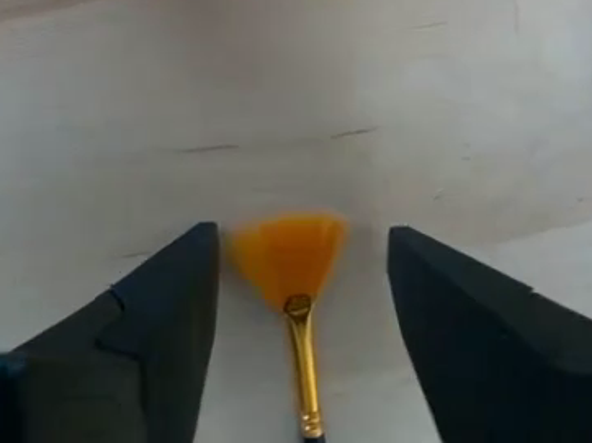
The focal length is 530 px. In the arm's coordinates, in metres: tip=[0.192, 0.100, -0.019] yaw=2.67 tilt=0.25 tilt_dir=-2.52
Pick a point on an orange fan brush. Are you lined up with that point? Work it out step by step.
Orange fan brush: at (290, 262)
Going straight down, the gripper lands at: (305, 246)
Gap right in the image ≈ -0.007 m
Gap up in the image ≈ 0.003 m
Image right, in the arm's axes = (cos(yaw), sin(yaw)) = (cos(2.67), sin(2.67)) = (-0.891, 0.454)
Image up, in the arm's axes = (-sin(yaw), cos(yaw)) = (-0.454, -0.891)
Move = gap right × image right + gap up × image up = -0.007 × (-0.891, 0.454) + 0.003 × (-0.454, -0.891) = (0.005, -0.006) m
Target = tip + move = (0.192, 0.100) + (0.005, -0.006) = (0.197, 0.094) m
Distance to move = √(0.005² + (-0.006)²) = 0.008 m
Lined up (within 0.02 m)? 0.008 < 0.02, so yes
